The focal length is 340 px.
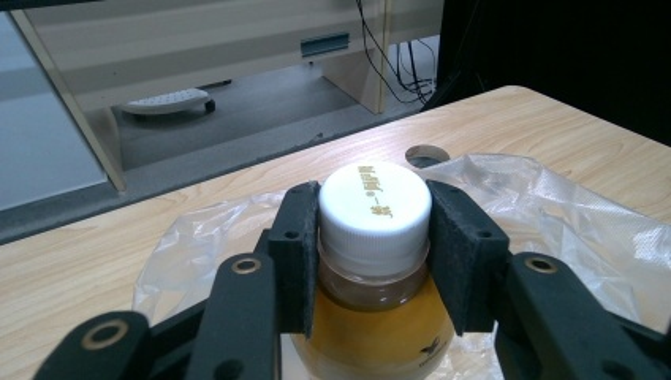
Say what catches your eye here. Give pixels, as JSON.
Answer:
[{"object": "white screw cap", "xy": [374, 208]}]

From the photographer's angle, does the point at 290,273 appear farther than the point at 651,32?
No

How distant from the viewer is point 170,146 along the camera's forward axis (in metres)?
1.53

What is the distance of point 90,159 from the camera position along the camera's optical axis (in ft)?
3.90

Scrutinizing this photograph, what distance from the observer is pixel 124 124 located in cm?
169.3

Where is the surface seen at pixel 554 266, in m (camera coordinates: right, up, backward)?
(0.042, -0.015, -0.066)

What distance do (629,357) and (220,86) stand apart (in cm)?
215.8

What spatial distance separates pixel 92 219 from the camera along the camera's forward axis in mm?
323

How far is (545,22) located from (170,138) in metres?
1.59

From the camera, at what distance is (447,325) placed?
0.284 feet

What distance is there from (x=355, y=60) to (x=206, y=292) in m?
1.66

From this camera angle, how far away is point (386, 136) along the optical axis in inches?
16.65

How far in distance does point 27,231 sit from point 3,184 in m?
0.17

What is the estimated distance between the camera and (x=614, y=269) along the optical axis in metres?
0.21

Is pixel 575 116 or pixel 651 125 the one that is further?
pixel 651 125

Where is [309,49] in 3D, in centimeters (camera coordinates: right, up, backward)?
(-10.5, 55.4, -135.2)

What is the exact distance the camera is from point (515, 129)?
0.43 meters

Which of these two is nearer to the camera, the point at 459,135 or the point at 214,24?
the point at 459,135
